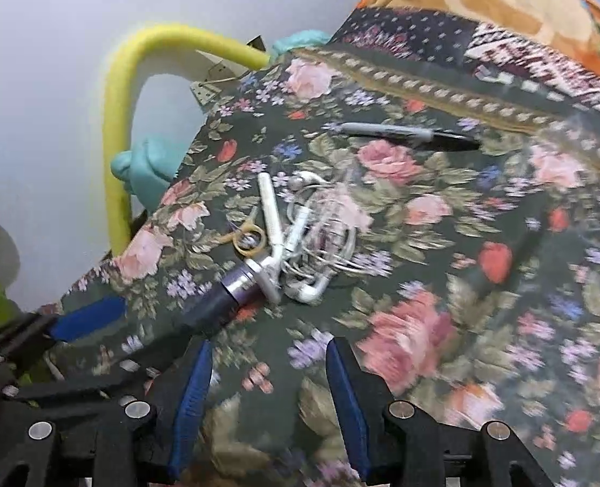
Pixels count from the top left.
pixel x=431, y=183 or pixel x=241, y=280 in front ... Pixel x=241, y=280
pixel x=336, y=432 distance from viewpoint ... 15.9 centimetres
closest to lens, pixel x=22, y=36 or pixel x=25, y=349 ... Pixel x=25, y=349
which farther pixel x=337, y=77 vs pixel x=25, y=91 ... Pixel x=25, y=91
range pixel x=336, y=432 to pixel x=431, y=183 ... 19.9 centimetres
